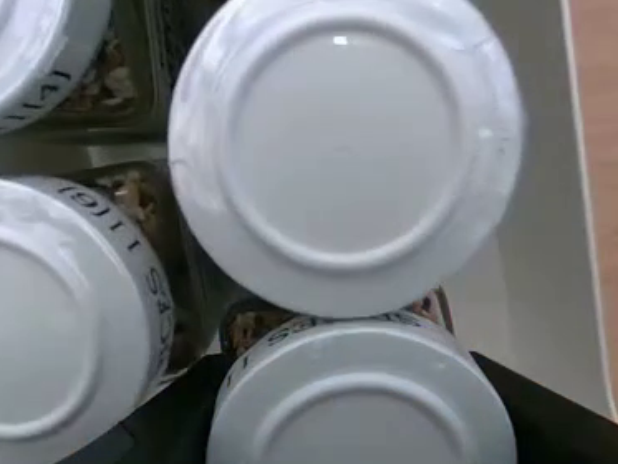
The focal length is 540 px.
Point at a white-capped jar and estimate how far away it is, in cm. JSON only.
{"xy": [348, 110], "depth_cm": 6.3}
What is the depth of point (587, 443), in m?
0.066
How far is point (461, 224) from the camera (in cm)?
6.7
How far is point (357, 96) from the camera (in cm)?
6.3
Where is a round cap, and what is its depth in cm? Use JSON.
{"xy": [363, 448], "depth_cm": 7.3}
